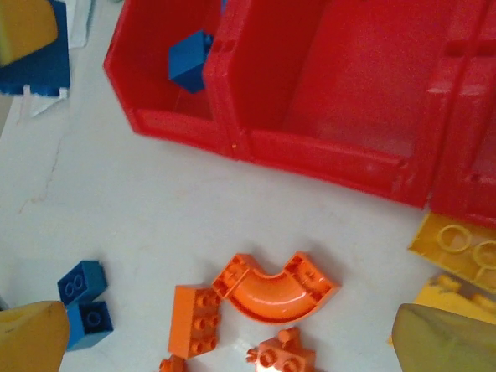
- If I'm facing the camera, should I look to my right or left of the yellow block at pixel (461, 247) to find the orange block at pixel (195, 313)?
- Right.
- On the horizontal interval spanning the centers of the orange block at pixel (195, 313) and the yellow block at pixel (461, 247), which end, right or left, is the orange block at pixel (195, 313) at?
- Left.
